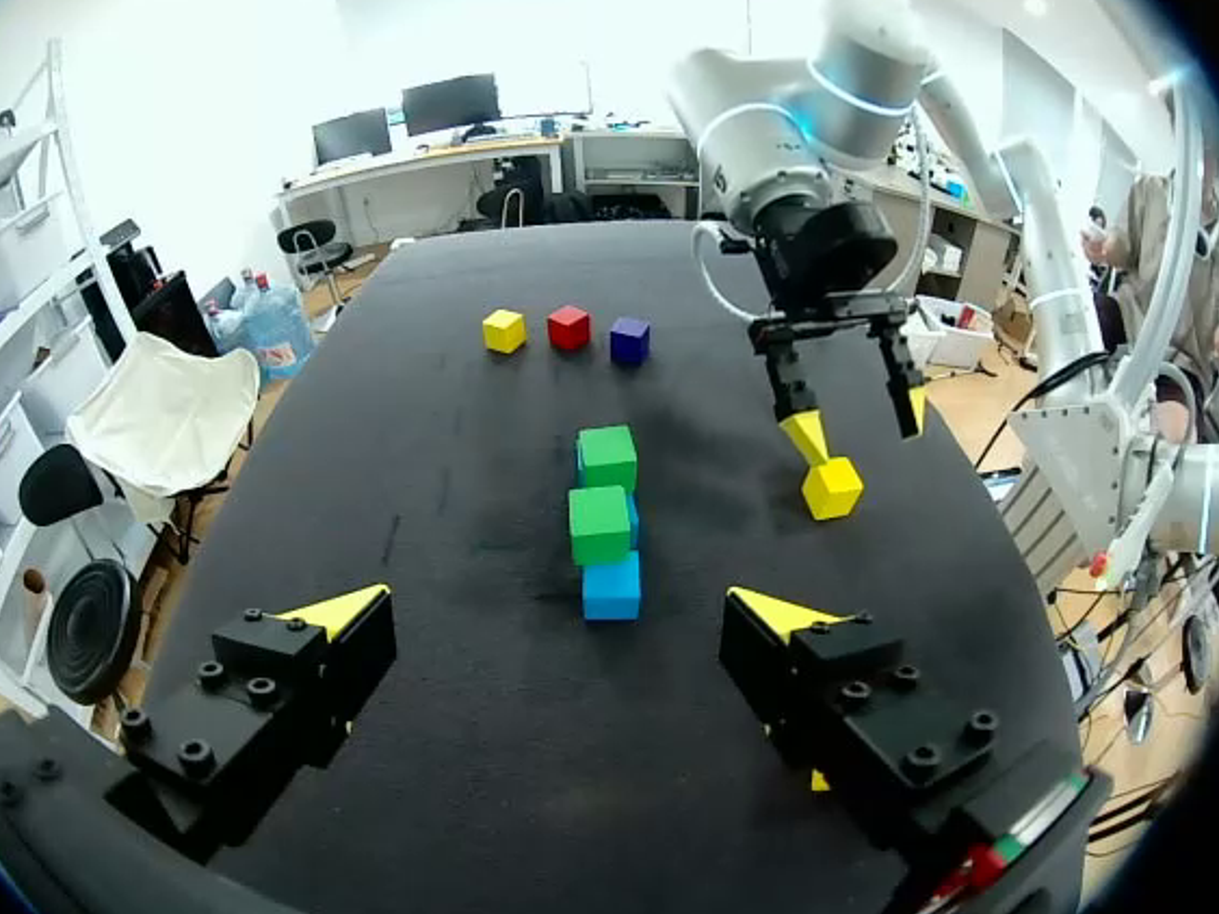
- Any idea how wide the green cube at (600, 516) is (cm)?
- 3.1 cm.
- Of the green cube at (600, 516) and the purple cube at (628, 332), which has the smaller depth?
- The green cube.
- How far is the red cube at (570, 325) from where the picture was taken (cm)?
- 43.1 cm.
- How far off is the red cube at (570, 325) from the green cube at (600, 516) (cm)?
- 24.6 cm.
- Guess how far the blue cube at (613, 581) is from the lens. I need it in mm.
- 233 mm.
